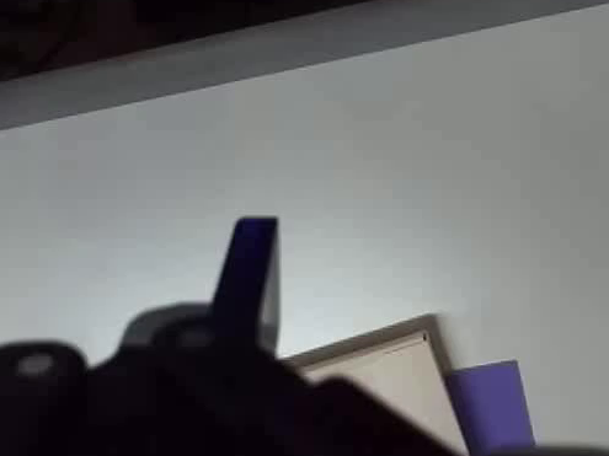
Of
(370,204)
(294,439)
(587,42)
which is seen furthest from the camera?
(370,204)

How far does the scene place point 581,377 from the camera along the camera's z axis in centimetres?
62.0

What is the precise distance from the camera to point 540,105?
593 millimetres

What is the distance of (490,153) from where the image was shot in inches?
23.78

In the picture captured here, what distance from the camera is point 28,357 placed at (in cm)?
11.1

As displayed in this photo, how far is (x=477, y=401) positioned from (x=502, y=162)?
0.17 meters

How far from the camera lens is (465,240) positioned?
2.024ft

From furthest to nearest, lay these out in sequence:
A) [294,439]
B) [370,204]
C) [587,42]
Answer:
[370,204], [587,42], [294,439]

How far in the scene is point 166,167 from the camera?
0.65 m

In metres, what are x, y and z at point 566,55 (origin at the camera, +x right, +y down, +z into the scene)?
(0.174, -0.115, 0.584)

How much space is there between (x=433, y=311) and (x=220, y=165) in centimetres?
18.1

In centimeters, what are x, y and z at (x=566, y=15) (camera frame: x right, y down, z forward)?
(17.3, -14.1, 57.9)

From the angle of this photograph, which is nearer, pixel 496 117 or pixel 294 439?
pixel 294 439

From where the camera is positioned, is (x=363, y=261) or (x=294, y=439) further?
(x=363, y=261)

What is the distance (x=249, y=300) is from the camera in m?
0.13

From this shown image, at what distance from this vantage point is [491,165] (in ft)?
1.99

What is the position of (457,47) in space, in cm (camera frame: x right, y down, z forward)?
(10.3, -12.2, 59.5)

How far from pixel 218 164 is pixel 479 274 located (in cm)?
19.8

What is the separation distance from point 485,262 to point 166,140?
9.40 inches

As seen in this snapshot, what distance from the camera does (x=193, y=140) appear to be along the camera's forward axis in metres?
0.64

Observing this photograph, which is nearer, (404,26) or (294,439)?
(294,439)

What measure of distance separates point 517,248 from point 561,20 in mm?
157

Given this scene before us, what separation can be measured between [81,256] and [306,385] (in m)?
0.59
